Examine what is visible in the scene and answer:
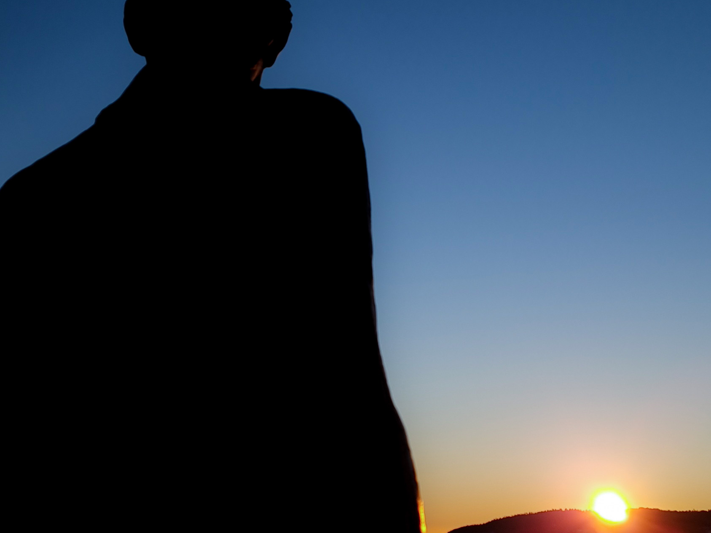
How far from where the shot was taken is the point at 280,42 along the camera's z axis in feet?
2.98

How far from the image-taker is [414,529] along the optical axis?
62 cm

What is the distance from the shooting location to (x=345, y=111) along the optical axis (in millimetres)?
791

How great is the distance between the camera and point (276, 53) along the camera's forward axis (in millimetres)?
900

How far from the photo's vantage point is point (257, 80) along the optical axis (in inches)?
34.2

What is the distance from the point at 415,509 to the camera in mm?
624

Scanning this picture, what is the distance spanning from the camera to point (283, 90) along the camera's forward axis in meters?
0.79

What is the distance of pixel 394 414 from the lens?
2.14ft

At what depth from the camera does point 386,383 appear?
0.67m
